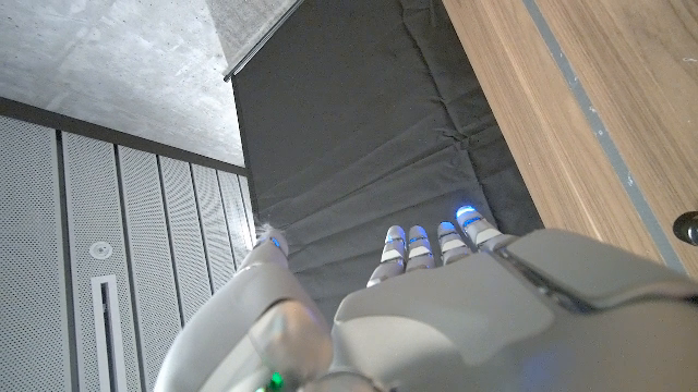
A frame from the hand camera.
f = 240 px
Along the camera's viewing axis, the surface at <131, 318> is 108.4 centimetres out.
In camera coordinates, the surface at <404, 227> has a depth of 69.6 centimetres.
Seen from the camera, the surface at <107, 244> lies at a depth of 110.0 centimetres.
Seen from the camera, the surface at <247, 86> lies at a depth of 109.9 centimetres.
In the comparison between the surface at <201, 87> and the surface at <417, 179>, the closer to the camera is the surface at <417, 179>.
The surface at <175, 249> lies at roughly 134.8 centimetres from the camera.
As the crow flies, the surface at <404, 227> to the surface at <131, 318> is 126.8 centimetres.
